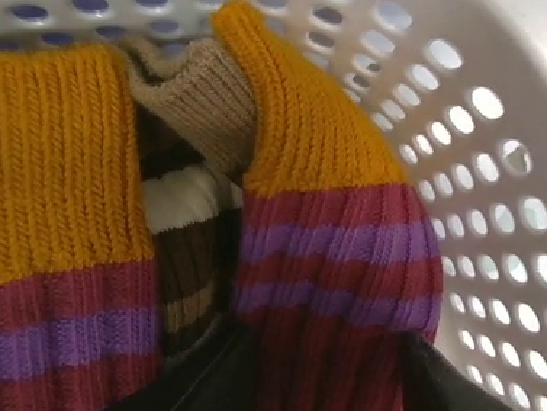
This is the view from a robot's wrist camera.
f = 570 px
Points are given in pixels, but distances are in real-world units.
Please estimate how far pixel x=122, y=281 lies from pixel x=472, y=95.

0.077m

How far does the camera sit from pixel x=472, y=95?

0.106m

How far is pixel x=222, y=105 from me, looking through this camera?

0.114m

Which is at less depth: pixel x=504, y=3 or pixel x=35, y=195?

pixel x=504, y=3

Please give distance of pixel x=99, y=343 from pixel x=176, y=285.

0.019m

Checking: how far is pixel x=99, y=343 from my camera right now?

0.116m

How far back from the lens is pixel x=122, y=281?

0.115m

